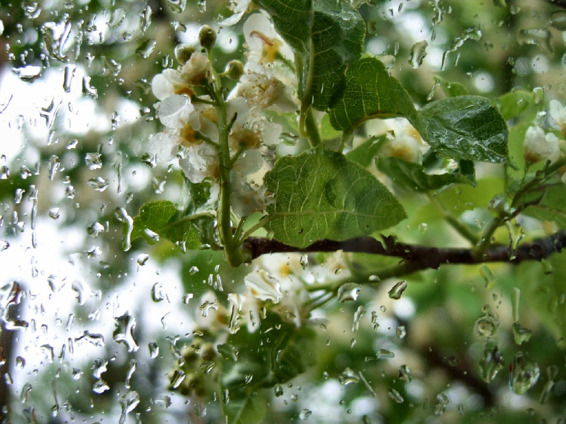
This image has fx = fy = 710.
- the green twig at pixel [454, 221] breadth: 0.1 in
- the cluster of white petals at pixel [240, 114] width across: 1.2 in
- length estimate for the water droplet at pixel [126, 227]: 0.4 in
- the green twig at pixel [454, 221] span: 0.8 in
